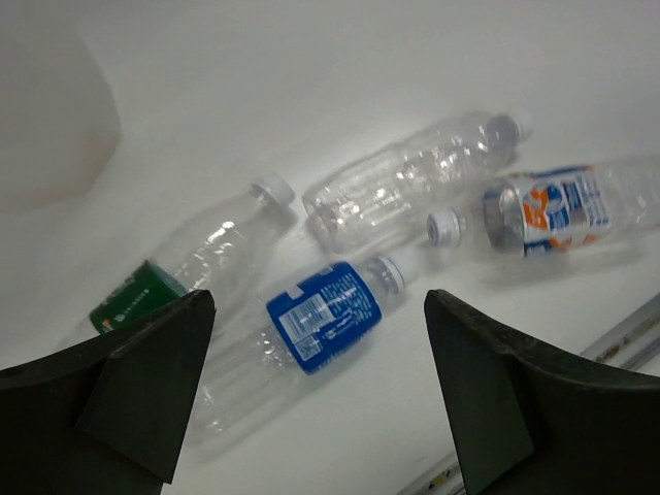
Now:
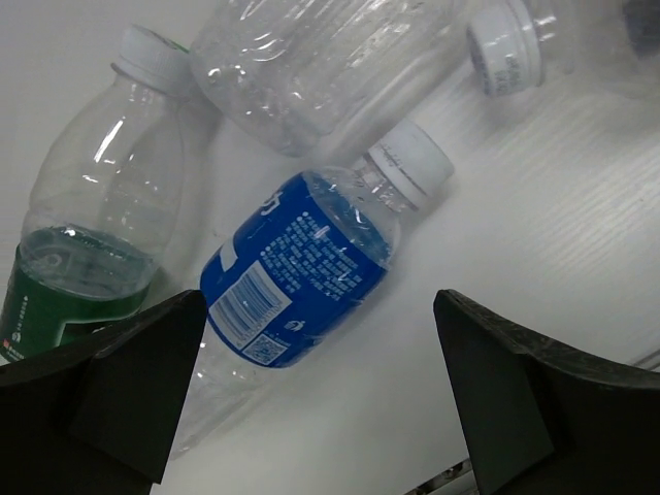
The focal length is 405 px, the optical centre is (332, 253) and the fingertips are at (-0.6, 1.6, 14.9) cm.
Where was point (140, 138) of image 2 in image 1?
[246, 221]
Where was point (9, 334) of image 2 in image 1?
[113, 315]
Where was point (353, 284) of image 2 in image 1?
[367, 316]
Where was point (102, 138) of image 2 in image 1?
[227, 215]
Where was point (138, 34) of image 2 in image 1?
[275, 175]
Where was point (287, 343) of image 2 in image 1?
[322, 347]
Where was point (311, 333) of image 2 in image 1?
[336, 344]
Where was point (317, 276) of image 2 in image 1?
[351, 306]
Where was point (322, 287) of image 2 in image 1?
[352, 313]
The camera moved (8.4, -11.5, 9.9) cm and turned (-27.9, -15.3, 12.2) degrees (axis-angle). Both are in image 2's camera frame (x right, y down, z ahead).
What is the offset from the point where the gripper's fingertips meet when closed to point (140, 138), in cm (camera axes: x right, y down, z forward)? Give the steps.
In image 1: (246, 221)
Lens distortion: small
Corrected for the turn = (246, 221) rotated by (27.9, 15.3, -12.2) degrees = (323, 11)
Shift in x = 323 − 140 = 183 px
Pixels from centre = 323 − 332 = -9 px
Depth = (focal length × move right − pixels from centre × move ahead) / shift = (405 × 8.4 − (-9) × 9.9) / 183 = (3402 − (-89.1)) / 183 = 3491.1 / 183 = 19.1 cm
Right of the camera ≈ -9.2 cm
Down from the camera ≈ -5.5 cm
From the fingertips = (right, down, depth) − fingertips = (-9.2, -5.5, 19.1) − (-0.6, 1.6, 14.9) = (-8.6, -7.1, 4.2) cm
Between the fingers? no
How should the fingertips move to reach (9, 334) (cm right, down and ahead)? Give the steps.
In image 1: (113, 315)
Lens distortion: small
Corrected for the turn = (113, 315) rotated by (27.9, 15.3, -12.2) degrees = (231, 148)
Shift in x = 231 − 9 = 222 px
Pixels from centre = 231 − 332 = -101 px
Depth = (focal length × move right − pixels from centre × move ahead) / shift = (405 × 8.4 − (-101) × 9.9) / 222 = (3402 − (-999.9)) / 222 = 4401.9 / 222 = 19.8 cm
Right of the camera ≈ -16.0 cm
Down from the camera ≈ 4.0 cm
From the fingertips = (right, down, depth) − fingertips = (-16.0, 4.0, 19.8) − (-0.6, 1.6, 14.9) = (-15.4, 2.4, 4.9) cm
Between the fingers? no
